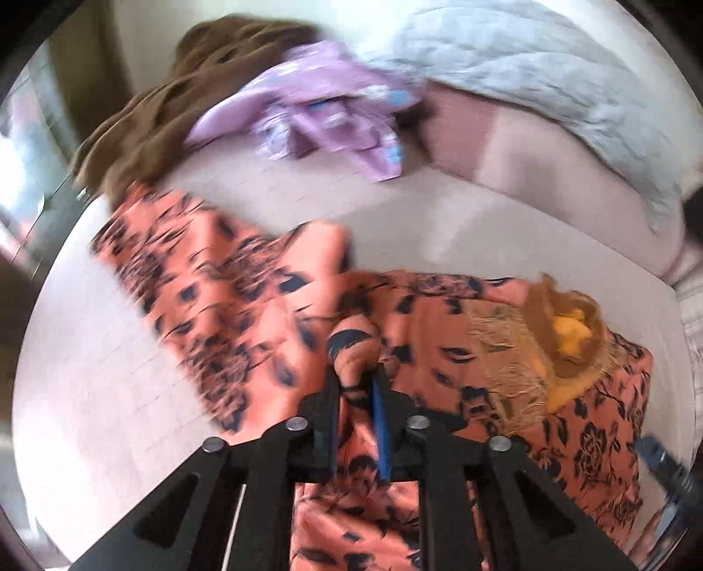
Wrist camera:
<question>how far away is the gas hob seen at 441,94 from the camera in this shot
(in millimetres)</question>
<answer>I can't spot any gas hob.</answer>
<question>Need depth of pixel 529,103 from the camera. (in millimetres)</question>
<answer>Around 215 mm.</answer>
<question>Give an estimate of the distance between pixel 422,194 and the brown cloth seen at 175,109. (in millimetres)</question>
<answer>Best guess: 388 mm.</answer>
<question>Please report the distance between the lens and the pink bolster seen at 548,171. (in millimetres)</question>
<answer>It's roughly 308 mm from the lens.</answer>
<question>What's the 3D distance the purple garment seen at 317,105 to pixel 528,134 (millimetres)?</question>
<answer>303 mm</answer>
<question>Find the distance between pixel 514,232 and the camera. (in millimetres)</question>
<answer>About 316 mm.</answer>
